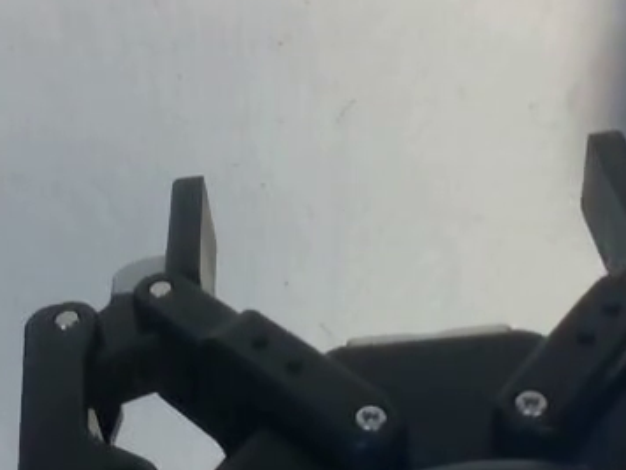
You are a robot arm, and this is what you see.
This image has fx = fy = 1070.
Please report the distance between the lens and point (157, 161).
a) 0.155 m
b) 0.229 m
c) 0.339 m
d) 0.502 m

d) 0.502 m

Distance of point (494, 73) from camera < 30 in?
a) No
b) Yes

b) Yes

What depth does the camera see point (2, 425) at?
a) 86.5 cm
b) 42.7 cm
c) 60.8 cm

c) 60.8 cm

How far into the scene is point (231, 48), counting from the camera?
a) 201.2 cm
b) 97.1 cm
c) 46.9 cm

c) 46.9 cm

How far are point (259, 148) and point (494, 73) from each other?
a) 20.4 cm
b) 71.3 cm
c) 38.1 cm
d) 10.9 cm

d) 10.9 cm

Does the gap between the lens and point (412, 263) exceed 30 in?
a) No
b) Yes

a) No

